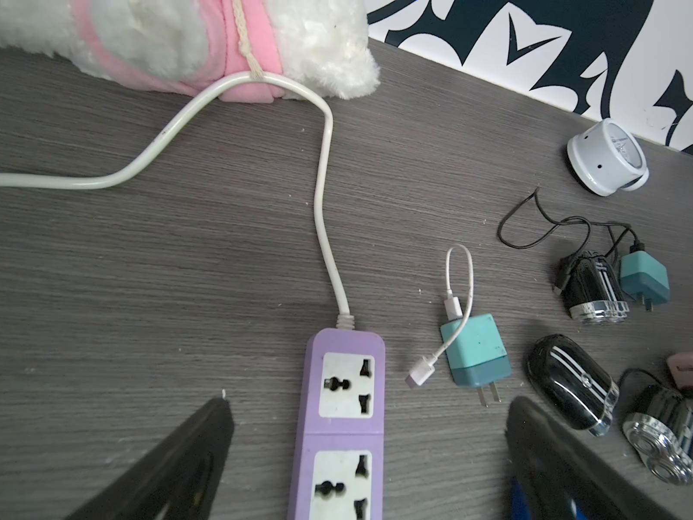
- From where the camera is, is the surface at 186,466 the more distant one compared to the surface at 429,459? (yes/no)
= no
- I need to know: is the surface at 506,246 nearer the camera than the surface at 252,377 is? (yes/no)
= no
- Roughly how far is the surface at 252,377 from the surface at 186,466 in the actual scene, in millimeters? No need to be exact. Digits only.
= 125
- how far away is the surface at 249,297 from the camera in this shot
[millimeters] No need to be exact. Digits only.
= 211
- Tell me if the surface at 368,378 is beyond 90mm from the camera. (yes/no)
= yes
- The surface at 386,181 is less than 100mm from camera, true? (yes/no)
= no
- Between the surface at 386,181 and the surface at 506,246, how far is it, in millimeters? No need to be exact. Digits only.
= 143
